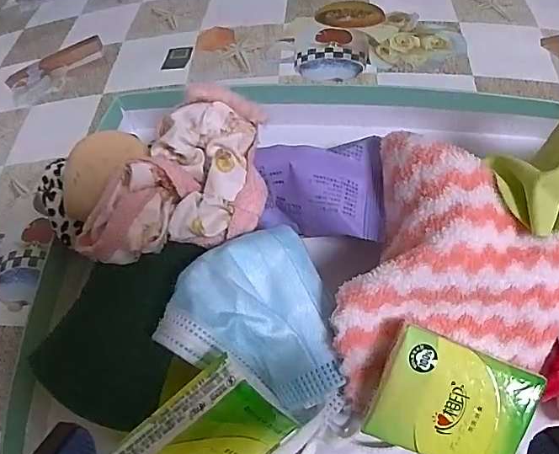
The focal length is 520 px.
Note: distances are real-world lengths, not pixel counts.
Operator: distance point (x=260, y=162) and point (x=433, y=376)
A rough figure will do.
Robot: 0.13 meters
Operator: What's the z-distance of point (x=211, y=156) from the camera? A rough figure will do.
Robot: 0.23 meters
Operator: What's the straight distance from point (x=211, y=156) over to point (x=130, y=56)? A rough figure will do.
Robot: 0.20 meters
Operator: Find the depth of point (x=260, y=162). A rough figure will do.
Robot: 0.25 meters
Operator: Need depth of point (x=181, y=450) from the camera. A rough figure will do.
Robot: 0.17 meters
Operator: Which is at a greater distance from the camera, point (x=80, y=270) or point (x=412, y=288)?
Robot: point (x=80, y=270)
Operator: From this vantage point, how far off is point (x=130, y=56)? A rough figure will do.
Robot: 0.38 meters
